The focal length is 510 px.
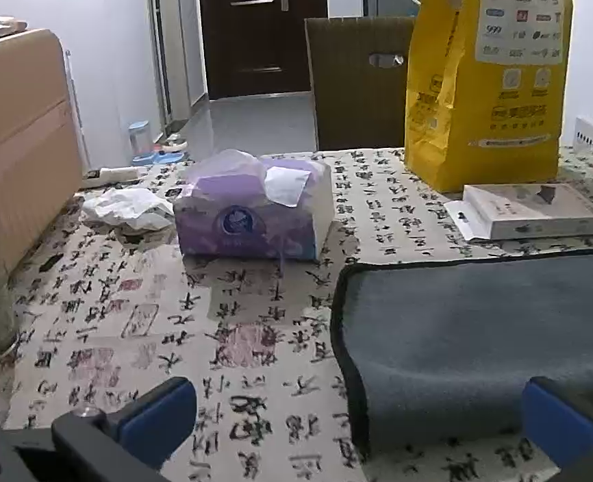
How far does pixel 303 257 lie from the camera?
0.455 metres

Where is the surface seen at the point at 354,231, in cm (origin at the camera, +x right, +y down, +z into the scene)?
(5.7, -0.9, 50.7)

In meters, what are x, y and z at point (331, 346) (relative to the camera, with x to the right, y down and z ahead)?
(0.024, 0.073, 0.352)

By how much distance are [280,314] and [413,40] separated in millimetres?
382

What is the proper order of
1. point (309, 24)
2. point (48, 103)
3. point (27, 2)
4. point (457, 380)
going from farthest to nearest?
point (27, 2), point (309, 24), point (48, 103), point (457, 380)

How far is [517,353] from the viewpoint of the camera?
29.6 cm

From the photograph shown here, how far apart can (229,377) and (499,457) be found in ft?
0.586

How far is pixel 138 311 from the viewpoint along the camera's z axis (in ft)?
1.337

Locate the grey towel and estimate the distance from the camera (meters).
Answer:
[527, 334], 0.315 meters

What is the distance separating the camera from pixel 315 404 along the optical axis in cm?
30.5

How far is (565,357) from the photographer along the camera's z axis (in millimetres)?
284

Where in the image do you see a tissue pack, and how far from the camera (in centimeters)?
[253,209], 44.2 centimeters

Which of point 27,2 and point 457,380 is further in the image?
point 27,2

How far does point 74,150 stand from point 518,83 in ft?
1.818

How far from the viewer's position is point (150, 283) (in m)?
0.449

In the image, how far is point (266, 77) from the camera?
178.39 inches

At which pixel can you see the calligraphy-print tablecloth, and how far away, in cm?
(253, 347), 35.9 cm

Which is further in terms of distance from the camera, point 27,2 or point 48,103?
point 27,2

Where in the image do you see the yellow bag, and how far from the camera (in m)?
(490, 67), 0.489 m

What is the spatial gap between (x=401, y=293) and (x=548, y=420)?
0.269m

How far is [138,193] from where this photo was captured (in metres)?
0.609
